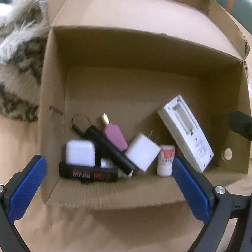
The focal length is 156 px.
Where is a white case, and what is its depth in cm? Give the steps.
Position in the image: (80, 152)
Edge pixels: (65, 152), (95, 153)
Size in pixels = sqrt((95 - 65)^2 + (153 - 152)^2) = 30 px
Actual size ≈ 4.2 cm
Distance = focal length * actual size / size in pixels = 156 * 4.2 / 30 = 21.8 cm
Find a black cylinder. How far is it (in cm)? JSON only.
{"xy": [111, 149], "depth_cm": 20.7}
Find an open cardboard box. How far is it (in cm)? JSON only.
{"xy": [50, 96], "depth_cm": 15.8}
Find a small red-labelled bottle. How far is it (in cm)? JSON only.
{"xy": [165, 159], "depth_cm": 21.7}
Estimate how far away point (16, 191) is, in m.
0.07
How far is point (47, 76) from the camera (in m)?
0.14
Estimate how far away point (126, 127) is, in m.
0.24
